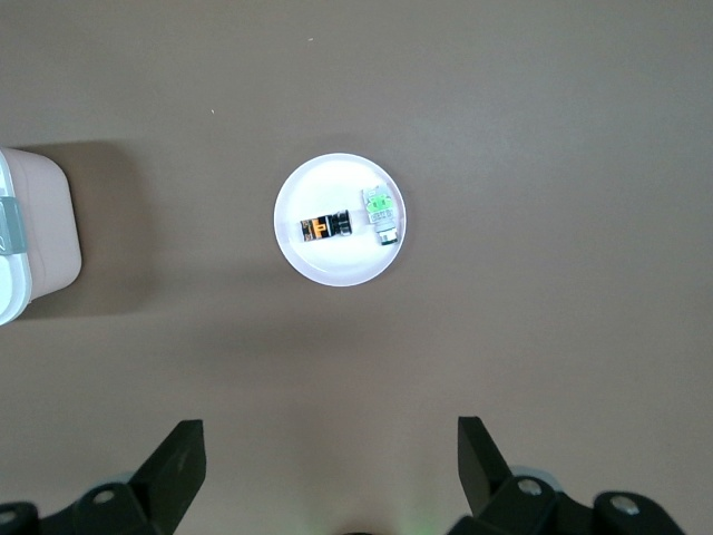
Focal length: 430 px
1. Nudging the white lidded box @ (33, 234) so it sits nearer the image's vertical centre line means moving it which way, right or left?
right
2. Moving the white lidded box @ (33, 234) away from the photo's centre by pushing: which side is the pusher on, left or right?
right
